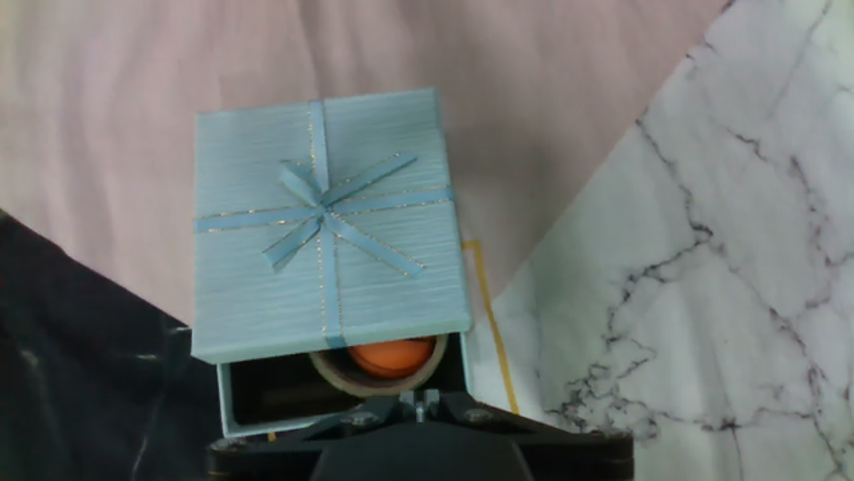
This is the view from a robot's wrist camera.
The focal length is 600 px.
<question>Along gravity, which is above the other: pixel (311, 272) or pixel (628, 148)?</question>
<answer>pixel (311, 272)</answer>
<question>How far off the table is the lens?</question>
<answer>0.43 meters</answer>
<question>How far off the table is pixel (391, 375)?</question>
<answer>0.05 meters</answer>
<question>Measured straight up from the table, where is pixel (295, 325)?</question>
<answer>0.08 meters</answer>
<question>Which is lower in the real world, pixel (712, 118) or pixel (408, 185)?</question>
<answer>pixel (712, 118)</answer>
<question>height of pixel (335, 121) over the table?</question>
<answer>0.06 meters</answer>
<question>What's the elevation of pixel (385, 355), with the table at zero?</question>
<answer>0.05 meters</answer>
